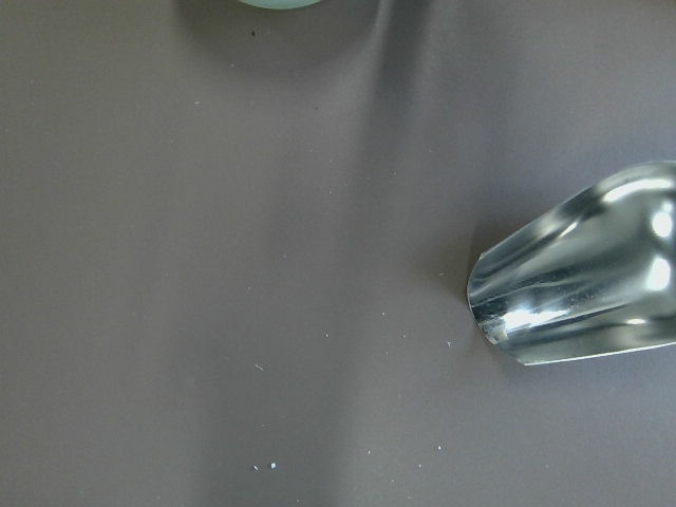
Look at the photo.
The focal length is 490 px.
Input: what depth is the spot at pixel (x=20, y=255) at
A. 61 centimeters B. 32 centimeters
Output: B
Input: what depth is the spot at pixel (x=301, y=156) at
A. 31 centimeters B. 16 centimeters
Output: A
Input: what depth is the spot at pixel (x=538, y=188) at
A. 19 centimeters B. 30 centimeters
Output: B
Input: what depth is the spot at pixel (x=265, y=294) at
A. 63 centimeters B. 89 centimeters C. 44 centimeters D. 31 centimeters
Output: D
Input: what depth is the spot at pixel (x=397, y=419) at
A. 30 centimeters B. 129 centimeters C. 14 centimeters D. 62 centimeters
Output: A
